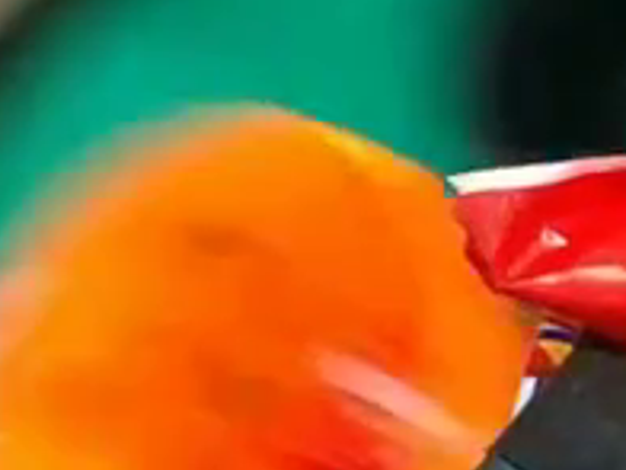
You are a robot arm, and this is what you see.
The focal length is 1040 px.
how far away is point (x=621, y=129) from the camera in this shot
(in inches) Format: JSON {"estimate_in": 15.9}
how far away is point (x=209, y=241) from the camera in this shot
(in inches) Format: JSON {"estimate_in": 15.3}
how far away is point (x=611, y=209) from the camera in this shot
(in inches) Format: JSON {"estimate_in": 4.2}
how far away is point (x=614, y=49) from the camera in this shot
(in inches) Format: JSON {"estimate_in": 15.7}
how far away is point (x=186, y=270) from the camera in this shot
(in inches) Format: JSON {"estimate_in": 15.5}
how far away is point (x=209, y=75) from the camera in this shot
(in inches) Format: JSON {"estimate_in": 22.2}
